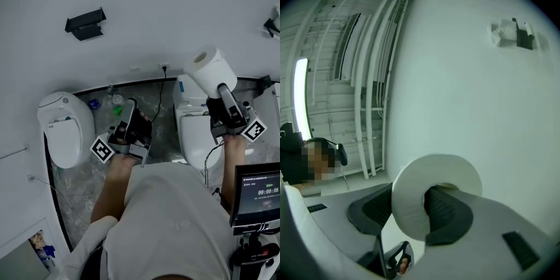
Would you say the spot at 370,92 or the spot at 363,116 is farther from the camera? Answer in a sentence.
The spot at 363,116 is deeper.

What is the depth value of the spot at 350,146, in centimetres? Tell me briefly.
Looks like 108.8 cm.

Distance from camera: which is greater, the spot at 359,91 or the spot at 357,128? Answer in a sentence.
I think the spot at 357,128.

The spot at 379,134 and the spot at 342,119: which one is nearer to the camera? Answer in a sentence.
The closer one is the spot at 342,119.

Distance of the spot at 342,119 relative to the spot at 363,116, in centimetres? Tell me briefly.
Approximately 32.2 cm.

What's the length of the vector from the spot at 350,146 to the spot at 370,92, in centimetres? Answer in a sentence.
The distance is about 93.5 cm.

